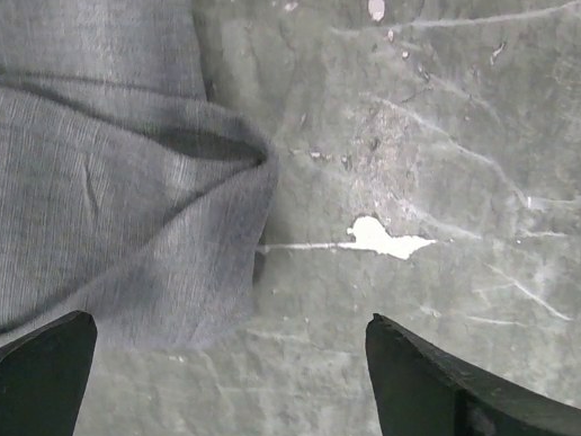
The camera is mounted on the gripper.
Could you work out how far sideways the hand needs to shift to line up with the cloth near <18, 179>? From here, 68 millimeters to the left.
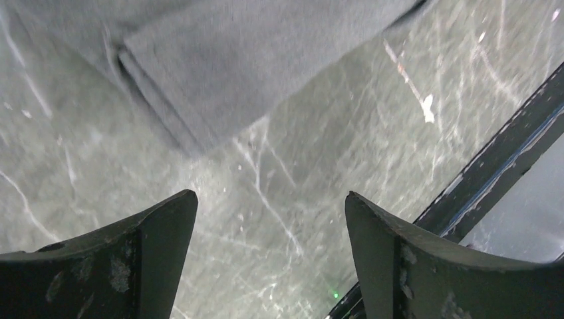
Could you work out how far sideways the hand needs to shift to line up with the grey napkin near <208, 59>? From here, 38 millimeters to the left.
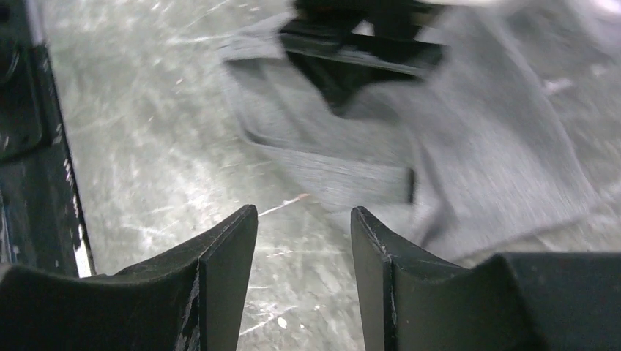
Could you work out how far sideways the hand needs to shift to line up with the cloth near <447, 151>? From here, 110 millimeters to the right.
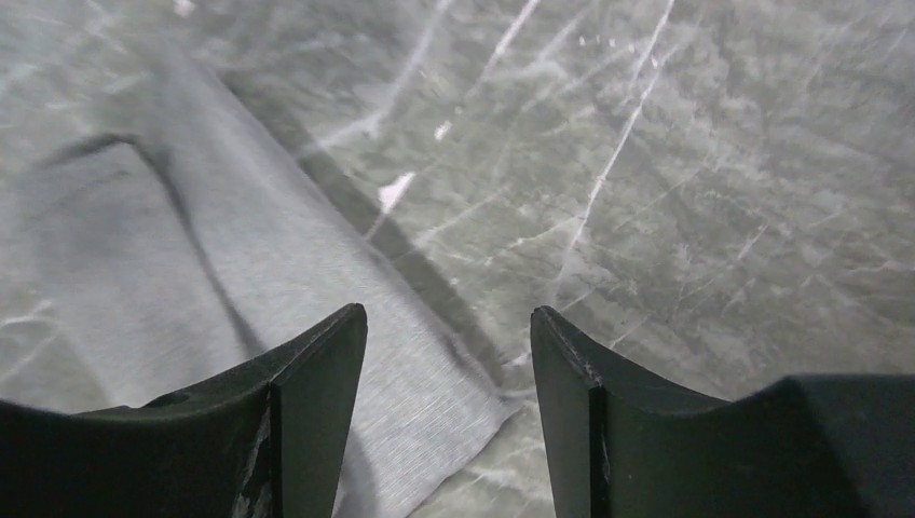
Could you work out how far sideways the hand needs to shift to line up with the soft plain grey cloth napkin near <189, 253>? From here, 141 millimeters to the left.
